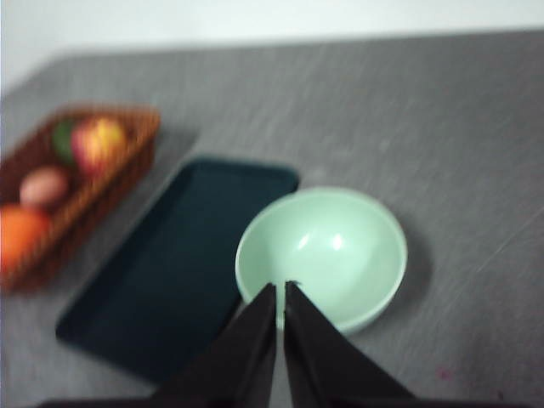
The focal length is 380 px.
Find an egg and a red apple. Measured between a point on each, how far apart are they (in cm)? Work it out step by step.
Egg: at (44, 187), depth ≈ 49.0 cm
Red apple: at (99, 138), depth ≈ 51.0 cm
Offset in the image plane ≈ 8.9 cm
Depth offset = 51.0 - 49.0 = 2.0 cm
Total distance = √(offset in the image plane² + depth offset²) = √(8.9² + 2.0²) = 9.1 cm
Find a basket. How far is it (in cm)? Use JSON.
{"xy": [93, 197], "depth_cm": 43.2}
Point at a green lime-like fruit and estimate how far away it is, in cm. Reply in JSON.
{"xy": [61, 136], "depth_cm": 56.0}
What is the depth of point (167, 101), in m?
0.668
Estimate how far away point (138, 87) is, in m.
0.739
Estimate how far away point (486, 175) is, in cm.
40.0
